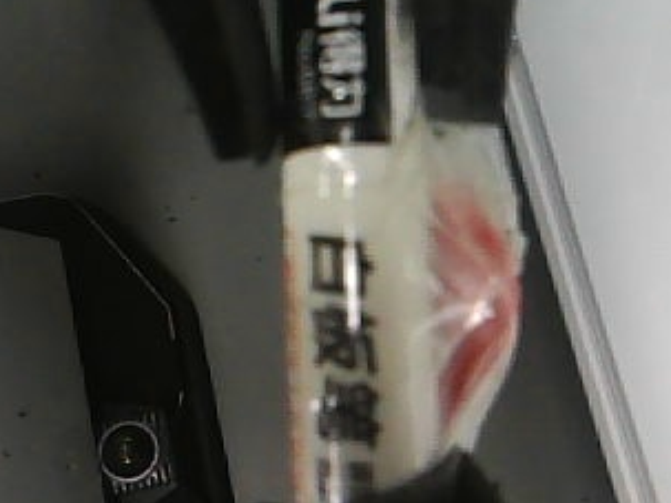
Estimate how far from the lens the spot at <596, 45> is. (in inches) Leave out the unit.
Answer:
16.7
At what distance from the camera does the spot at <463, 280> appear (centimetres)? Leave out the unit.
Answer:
12.0
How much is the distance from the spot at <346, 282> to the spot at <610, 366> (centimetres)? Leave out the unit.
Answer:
33.3
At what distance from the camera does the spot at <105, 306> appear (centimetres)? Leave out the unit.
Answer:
99.0
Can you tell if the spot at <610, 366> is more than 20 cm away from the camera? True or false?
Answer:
true
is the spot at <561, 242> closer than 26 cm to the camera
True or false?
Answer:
false
